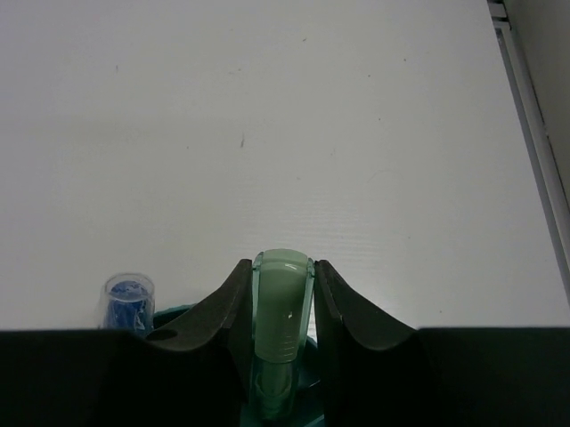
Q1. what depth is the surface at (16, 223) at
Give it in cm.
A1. 25.7

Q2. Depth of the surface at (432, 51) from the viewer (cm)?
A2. 36.6

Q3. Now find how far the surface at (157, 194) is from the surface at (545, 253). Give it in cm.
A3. 33.2

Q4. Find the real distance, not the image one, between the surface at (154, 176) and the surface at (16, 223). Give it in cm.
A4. 10.4

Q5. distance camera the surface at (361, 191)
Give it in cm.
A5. 30.0

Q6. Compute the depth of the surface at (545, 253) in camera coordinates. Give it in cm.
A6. 30.1

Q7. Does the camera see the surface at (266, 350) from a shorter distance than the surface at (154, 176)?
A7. Yes.

